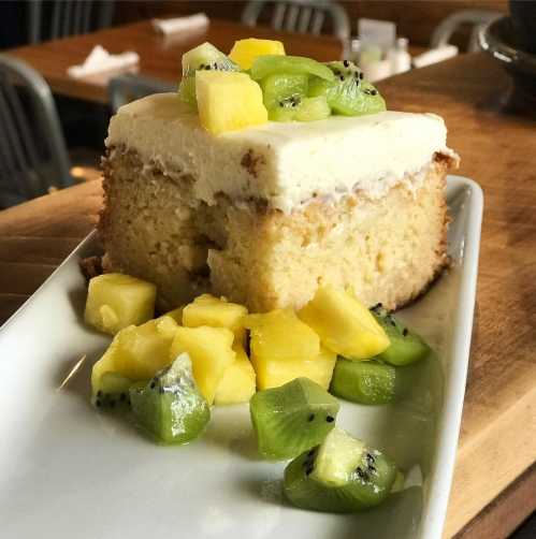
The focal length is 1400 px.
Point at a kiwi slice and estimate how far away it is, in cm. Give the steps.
Location: (339, 476)
Edges: (284, 481), (395, 470)
Apparent size = √((395 − 284)² + (481 − 470)²) = 112 px
True size ≈ 2.6 cm
Depth = focal length × true size ÷ apparent size = 1400 × 2.6 ÷ 112 = 32.5 cm
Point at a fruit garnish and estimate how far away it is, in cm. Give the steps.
Location: (275, 83)
Edges: (180, 83), (382, 98)
Apparent size = √((382 − 180)² + (98 − 83)²) = 203 px
True size ≈ 5.8 cm
Depth = focal length × true size ÷ apparent size = 1400 × 5.8 ÷ 203 = 40.0 cm
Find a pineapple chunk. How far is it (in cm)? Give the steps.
Location: (344, 324)
Edges: (312, 300), (381, 351)
Apparent size = √((381 − 312)² + (351 − 300)²) = 86 px
True size ≈ 2.3 cm
Depth = focal length × true size ÷ apparent size = 1400 × 2.3 ÷ 86 = 37.4 cm
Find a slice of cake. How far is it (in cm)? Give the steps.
Location: (276, 193)
Edges: (105, 187), (444, 200)
Apparent size = √((444 − 105)² + (200 − 187)²) = 339 px
True size ≈ 9.8 cm
Depth = focal length × true size ÷ apparent size = 1400 × 9.8 ÷ 339 = 40.5 cm
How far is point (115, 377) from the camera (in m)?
0.369
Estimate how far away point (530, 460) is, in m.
0.378
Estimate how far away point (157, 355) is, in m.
0.371
